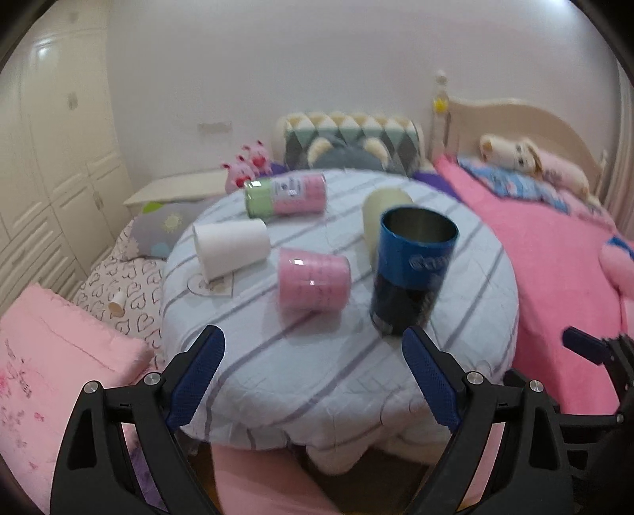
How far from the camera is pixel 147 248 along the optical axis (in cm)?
103.1

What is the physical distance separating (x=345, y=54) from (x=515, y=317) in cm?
131.9

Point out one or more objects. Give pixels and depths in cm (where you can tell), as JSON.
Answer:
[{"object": "pink cup", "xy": [313, 279], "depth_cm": 22.0}, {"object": "pink blanket", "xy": [555, 277]}, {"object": "pink-and-green cup", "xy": [285, 194], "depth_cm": 37.6}, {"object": "white cup", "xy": [232, 248], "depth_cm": 27.0}, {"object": "cream cup", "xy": [377, 213]}, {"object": "round table", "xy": [325, 376], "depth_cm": 19.4}]

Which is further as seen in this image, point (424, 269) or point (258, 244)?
point (258, 244)

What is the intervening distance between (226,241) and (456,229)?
0.761ft

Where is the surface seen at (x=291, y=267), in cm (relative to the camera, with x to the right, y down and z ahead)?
(-1.8, 0.6, 22.2)

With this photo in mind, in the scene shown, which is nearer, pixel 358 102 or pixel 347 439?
pixel 347 439

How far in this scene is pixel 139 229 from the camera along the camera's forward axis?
105.6cm

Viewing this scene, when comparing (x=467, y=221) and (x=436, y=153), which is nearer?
(x=467, y=221)

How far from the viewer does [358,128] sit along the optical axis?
1.036 metres

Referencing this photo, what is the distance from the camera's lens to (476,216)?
1.315ft

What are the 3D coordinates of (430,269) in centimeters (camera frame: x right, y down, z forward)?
(8.8, 0.7, 16.6)

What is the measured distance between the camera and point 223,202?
473mm

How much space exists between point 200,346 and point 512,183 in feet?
4.153

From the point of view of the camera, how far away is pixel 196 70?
3.345 feet

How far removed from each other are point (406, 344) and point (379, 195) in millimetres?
246

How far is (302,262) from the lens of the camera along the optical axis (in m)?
0.227

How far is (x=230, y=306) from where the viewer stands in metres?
0.258
